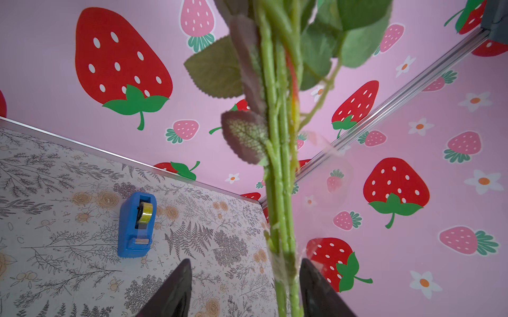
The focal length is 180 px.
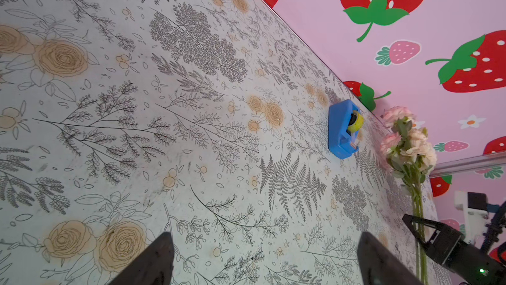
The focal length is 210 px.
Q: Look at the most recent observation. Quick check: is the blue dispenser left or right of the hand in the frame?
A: right
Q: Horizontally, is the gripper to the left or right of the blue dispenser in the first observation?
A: right
